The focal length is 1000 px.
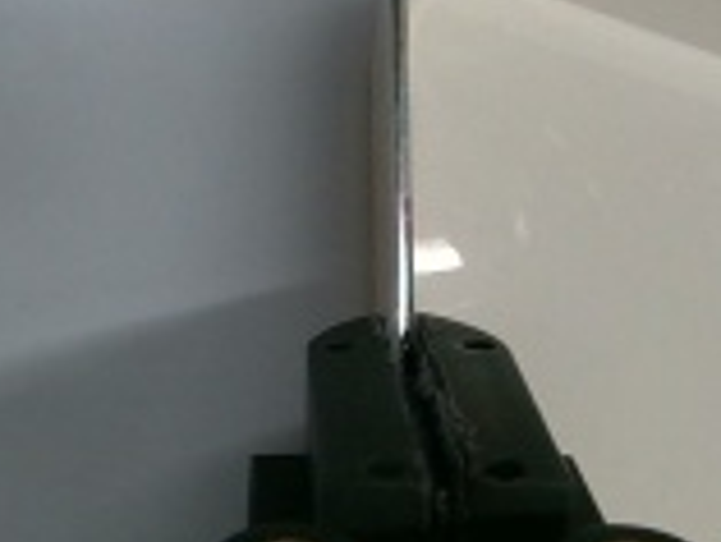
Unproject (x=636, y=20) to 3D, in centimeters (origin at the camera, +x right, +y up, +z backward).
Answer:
(4.9, 4.5, -18.5)

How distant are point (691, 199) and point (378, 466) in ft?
0.385

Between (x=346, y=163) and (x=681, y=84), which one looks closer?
(x=346, y=163)

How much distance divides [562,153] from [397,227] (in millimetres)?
66

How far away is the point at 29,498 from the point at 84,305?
25mm

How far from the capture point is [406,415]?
8.7 centimetres

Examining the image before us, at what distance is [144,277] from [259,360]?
0.019m

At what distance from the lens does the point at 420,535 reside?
74mm

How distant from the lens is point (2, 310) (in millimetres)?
117

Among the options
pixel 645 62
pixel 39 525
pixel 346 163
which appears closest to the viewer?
pixel 39 525

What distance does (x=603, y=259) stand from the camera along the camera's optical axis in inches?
6.51

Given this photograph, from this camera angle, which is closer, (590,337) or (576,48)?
(590,337)

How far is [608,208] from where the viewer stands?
16.9cm

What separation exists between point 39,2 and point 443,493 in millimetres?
92

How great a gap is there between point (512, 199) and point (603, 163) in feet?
0.070

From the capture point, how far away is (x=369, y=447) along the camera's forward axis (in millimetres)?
81

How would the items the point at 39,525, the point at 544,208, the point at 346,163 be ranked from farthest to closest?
the point at 544,208 > the point at 346,163 > the point at 39,525

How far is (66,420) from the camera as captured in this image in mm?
115

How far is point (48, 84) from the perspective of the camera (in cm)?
13.1

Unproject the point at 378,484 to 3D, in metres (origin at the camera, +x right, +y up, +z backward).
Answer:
(0.001, -0.017, -0.077)

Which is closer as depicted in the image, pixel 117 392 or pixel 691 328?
pixel 117 392

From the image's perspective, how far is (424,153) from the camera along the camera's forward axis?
15.7 cm

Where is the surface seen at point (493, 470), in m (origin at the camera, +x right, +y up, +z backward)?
(0.011, -0.016, -0.080)
